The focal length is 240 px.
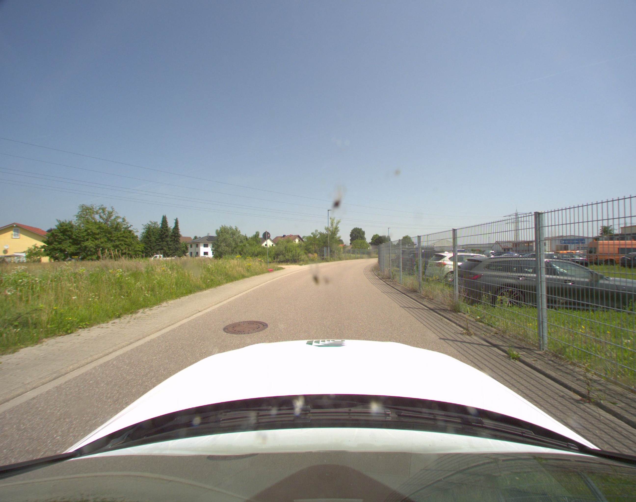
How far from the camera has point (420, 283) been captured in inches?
339

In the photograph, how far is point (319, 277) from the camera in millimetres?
13919

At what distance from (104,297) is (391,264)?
464 inches

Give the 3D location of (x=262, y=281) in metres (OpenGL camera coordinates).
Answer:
(-2.91, -1.53, -11.62)

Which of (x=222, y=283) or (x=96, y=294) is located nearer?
(x=96, y=294)

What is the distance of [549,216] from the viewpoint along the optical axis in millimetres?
3441

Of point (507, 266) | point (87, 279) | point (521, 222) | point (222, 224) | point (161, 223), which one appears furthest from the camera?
point (161, 223)

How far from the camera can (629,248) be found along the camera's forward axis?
254 cm

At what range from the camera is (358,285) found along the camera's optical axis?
34.7 ft

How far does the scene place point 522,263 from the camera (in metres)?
3.92

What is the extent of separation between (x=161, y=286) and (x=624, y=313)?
11951mm

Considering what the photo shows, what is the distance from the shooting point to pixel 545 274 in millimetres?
3543

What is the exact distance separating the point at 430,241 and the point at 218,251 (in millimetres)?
55969

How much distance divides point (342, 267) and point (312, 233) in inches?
589

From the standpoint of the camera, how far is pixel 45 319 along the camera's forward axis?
4.20 meters

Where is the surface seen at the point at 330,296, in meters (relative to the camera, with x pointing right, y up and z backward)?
(0.25, -1.55, -7.97)

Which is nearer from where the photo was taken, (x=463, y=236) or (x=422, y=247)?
(x=463, y=236)

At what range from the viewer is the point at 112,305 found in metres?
5.33

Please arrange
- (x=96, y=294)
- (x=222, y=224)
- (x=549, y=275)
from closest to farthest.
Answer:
(x=549, y=275) < (x=96, y=294) < (x=222, y=224)

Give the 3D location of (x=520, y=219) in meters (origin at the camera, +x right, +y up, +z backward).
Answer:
(3.29, 0.50, -3.95)

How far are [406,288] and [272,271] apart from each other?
10492 mm

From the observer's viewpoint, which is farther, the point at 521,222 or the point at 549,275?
the point at 521,222

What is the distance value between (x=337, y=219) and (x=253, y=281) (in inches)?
1169
